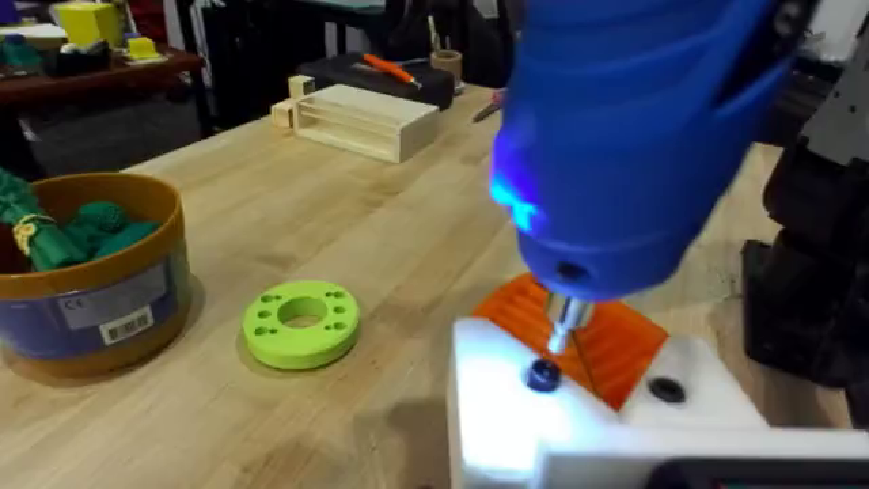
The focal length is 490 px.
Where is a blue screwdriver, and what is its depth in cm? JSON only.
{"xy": [638, 122], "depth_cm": 9.5}
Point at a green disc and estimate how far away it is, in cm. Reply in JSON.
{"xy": [300, 323], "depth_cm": 39.9}
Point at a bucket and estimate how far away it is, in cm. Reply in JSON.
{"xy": [94, 294], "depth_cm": 30.4}
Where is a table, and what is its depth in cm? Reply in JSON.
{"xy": [340, 204], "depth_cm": 57.2}
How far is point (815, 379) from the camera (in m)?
0.386
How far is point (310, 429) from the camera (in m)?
0.322
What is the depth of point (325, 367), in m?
0.366
